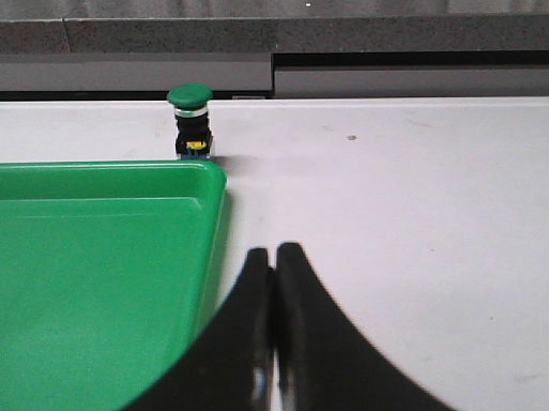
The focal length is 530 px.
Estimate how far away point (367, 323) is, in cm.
32.4
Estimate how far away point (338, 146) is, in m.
0.51
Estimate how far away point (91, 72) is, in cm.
61.3
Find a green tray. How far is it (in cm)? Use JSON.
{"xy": [73, 269], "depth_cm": 37.2}
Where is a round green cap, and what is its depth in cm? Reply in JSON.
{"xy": [192, 95], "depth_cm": 44.1}
